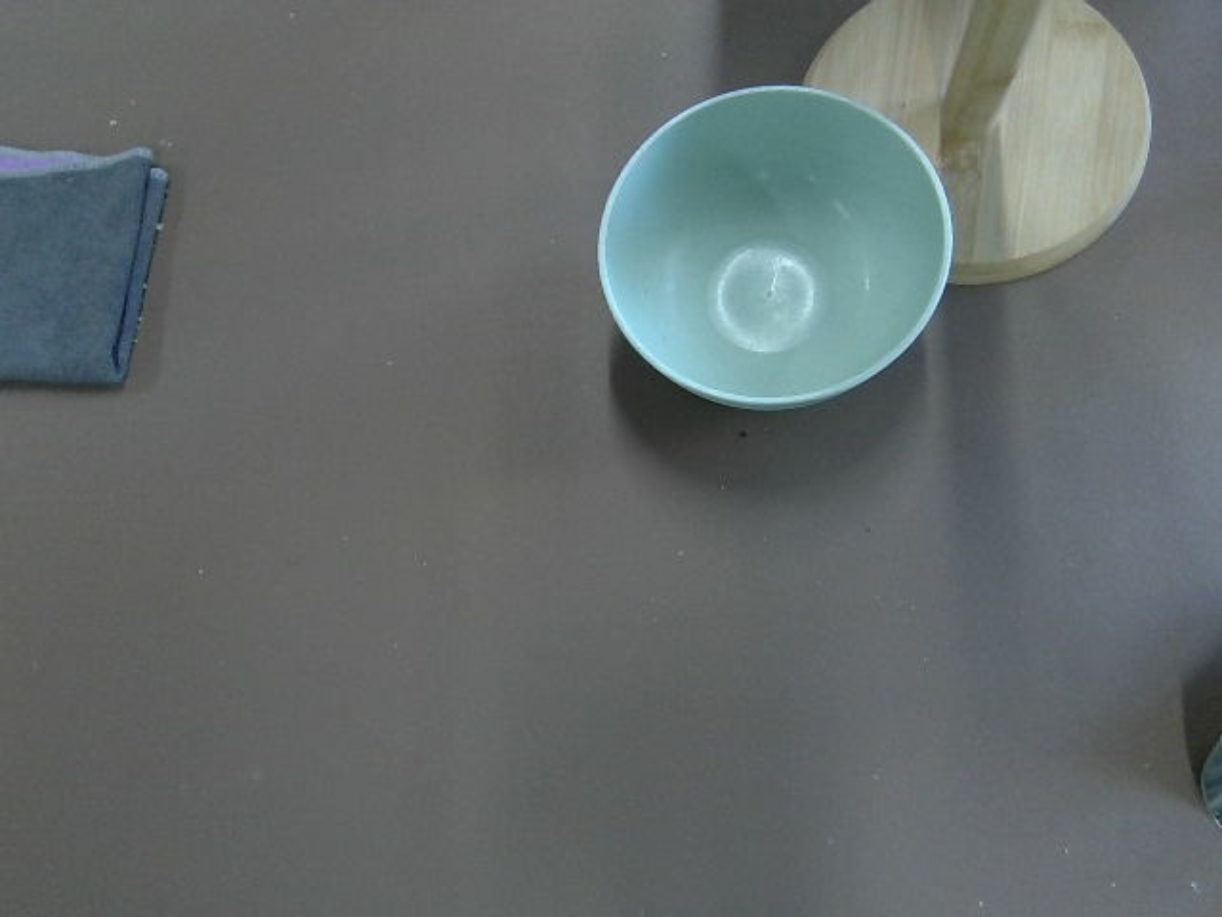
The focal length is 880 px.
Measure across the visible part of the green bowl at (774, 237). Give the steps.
True size ~ 13.2 cm
Edges: (655, 366), (894, 127)
Apparent size = sqrt((894 - 655)**2 + (366 - 127)**2) = 338 px
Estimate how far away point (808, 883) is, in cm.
33.8
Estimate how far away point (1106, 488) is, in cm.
35.3
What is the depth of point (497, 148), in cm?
43.6
